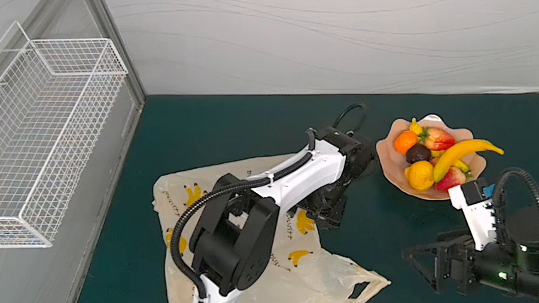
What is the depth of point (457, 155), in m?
1.032
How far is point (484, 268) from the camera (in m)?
0.574
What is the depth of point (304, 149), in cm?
67.9
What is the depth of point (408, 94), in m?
1.291
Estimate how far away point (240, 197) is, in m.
0.582
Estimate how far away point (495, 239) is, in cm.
62.1
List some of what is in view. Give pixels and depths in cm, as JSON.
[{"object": "red strawberry toy", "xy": [437, 139], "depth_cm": 104.1}, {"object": "dark brown toy fruit", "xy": [419, 152], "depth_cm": 105.5}]
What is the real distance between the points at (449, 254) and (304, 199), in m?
0.212
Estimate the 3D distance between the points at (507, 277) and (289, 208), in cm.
29.6
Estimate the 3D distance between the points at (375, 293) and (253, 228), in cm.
42.3
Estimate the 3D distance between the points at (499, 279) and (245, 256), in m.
0.324
